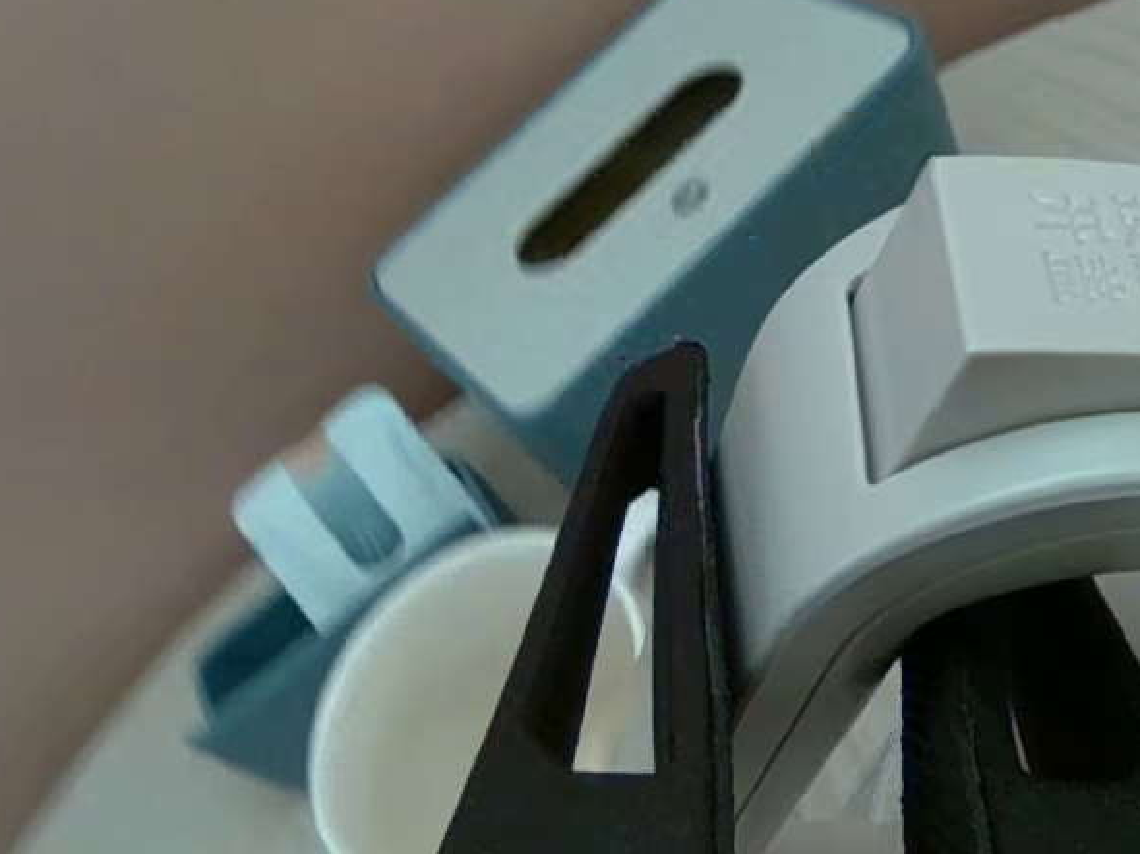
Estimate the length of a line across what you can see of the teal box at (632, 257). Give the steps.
Actual span ~ 17.4 cm
Edge pixels: (483, 401), (887, 12)
Span in the image = sqrt((887 - 483)**2 + (401 - 12)**2) = 561 px
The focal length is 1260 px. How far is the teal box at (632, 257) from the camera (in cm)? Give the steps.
Distance = focal length * actual span / span in the image = 1260 * 17.4 / 561 = 39.1 cm
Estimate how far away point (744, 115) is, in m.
0.396
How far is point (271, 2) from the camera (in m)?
0.392
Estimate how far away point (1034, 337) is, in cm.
8.0
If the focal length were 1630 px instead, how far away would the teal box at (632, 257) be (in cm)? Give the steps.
Distance = focal length * actual span / span in the image = 1630 * 17.4 / 561 = 50.6 cm
